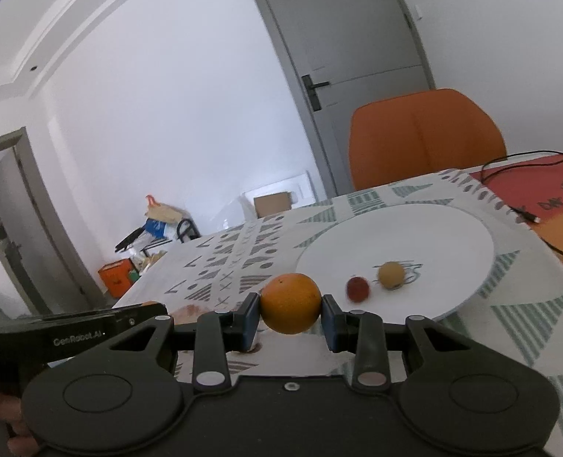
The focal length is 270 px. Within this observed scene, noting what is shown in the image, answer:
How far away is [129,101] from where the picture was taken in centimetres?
170.8

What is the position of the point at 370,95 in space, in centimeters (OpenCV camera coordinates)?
(53.1, -81.1, 146.9)

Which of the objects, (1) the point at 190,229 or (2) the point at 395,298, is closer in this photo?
(2) the point at 395,298

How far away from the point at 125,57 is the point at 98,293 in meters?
2.24

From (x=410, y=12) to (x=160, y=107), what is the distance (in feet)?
5.90

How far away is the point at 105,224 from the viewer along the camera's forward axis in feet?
7.27

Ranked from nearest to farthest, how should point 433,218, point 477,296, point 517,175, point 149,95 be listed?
point 477,296 < point 433,218 < point 517,175 < point 149,95

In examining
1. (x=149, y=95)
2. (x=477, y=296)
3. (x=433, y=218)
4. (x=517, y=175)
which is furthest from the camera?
(x=149, y=95)

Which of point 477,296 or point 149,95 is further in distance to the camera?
point 149,95

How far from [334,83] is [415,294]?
157.1cm

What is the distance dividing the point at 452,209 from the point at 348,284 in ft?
0.50

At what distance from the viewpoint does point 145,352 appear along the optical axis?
0.06m

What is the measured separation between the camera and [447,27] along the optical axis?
34.74 inches

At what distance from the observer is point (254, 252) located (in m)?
0.45

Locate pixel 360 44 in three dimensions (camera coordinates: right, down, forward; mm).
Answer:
(463, -1114, 1340)

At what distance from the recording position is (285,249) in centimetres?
41.9

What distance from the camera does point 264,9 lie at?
131.5 cm

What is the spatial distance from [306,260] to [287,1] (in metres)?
1.75

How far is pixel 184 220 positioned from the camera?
75.93 inches

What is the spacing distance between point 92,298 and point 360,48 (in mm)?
3243

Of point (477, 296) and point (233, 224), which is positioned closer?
point (477, 296)

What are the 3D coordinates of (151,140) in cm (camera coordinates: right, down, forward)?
(-97.1, -65.6, 182.3)

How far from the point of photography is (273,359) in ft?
0.76
